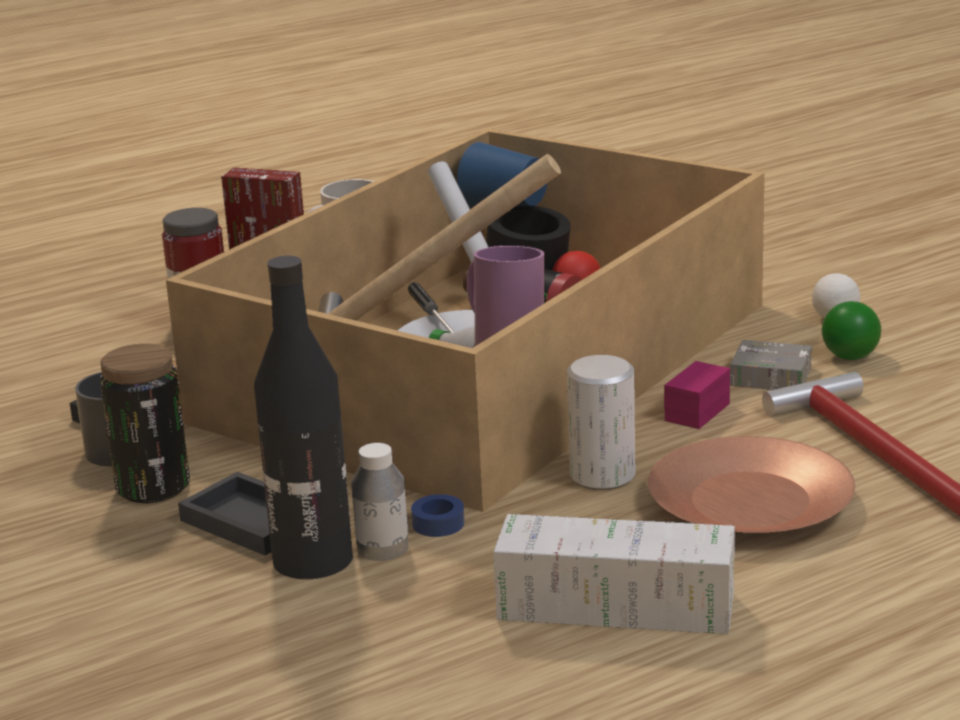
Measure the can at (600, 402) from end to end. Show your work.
Actual size ≈ 13.3 cm
Opposite edges: (599, 355), (603, 489)
Size in the image = sqrt((603 - 599)^2 + (489 - 355)^2) = 134 px
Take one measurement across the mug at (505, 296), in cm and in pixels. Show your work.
Actual size ≈ 7.9 cm
Opposite edges: (468, 296), (543, 296)
Size in the image = 543 - 468 = 75 px
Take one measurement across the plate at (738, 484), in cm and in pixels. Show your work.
Actual size ≈ 19.8 cm
Opposite edges: (648, 484), (854, 484)
Size in the image = 854 - 648 = 206 px
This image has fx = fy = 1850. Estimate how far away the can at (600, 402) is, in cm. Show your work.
Distance from the camera = focal length * actual size / size in the image = 1850 * 13.3 / 134 = 183.6 cm
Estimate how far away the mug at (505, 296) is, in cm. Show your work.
Distance from the camera = focal length * actual size / size in the image = 1850 * 7.9 / 75 = 194.9 cm
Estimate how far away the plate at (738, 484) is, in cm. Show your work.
Distance from the camera = focal length * actual size / size in the image = 1850 * 19.8 / 206 = 177.8 cm
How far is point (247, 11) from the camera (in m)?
3.804
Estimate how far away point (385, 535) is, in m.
1.732
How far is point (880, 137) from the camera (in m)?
2.846
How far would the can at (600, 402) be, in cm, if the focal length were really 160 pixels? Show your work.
Distance from the camera = focal length * actual size / size in the image = 160 * 13.3 / 134 = 15.9 cm
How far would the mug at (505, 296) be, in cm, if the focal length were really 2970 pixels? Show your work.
Distance from the camera = focal length * actual size / size in the image = 2970 * 7.9 / 75 = 312.8 cm
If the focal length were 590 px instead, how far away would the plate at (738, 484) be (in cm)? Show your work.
Distance from the camera = focal length * actual size / size in the image = 590 * 19.8 / 206 = 56.7 cm
